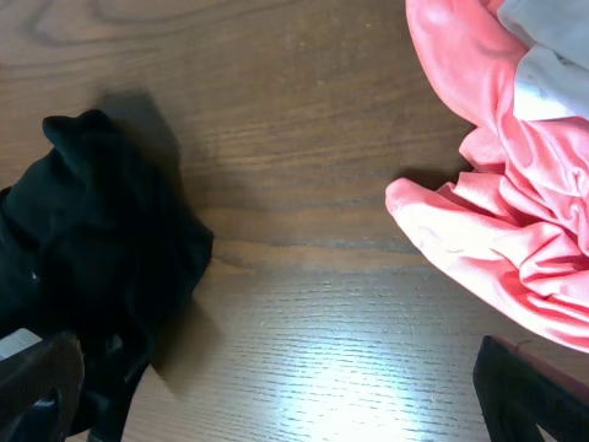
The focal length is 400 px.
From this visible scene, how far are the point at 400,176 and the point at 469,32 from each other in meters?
0.09

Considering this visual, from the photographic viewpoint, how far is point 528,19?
0.656 feet

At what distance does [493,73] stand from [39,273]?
0.30 metres

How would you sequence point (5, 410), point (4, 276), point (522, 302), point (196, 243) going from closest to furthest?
point (5, 410) < point (522, 302) < point (4, 276) < point (196, 243)

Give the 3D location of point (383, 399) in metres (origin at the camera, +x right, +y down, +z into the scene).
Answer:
(0.060, 0.120, 0.270)

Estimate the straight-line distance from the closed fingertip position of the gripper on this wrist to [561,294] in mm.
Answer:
183

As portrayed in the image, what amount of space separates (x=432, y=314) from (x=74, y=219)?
23.8 centimetres

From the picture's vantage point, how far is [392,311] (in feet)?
0.87

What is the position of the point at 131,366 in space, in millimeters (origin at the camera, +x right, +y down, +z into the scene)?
(-113, 101, 271)

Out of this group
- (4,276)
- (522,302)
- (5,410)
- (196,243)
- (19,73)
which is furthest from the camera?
(19,73)

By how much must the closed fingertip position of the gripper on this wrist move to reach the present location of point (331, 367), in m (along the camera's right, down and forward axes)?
(0.030, 0.069, 0.188)

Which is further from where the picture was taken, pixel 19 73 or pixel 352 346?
pixel 19 73

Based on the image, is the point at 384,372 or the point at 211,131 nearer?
the point at 384,372

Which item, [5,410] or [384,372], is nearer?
[5,410]

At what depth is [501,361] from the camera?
3.42 inches

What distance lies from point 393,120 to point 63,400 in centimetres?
23.5

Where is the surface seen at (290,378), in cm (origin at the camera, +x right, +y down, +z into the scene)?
(-0.3, 11.7, 29.5)

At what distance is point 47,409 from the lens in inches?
3.21

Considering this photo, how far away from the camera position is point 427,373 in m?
0.26

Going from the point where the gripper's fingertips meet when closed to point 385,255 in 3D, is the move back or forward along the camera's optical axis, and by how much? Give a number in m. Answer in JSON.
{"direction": "forward", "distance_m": 0.171}

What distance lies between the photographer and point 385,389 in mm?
269

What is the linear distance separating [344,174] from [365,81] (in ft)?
0.21

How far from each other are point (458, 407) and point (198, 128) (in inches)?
10.68

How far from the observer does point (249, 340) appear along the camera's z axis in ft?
1.01

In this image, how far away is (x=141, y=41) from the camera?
338 millimetres

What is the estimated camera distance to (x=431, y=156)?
0.25m

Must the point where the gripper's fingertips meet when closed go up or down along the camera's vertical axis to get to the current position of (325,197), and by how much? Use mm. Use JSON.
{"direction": "up", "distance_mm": 51}
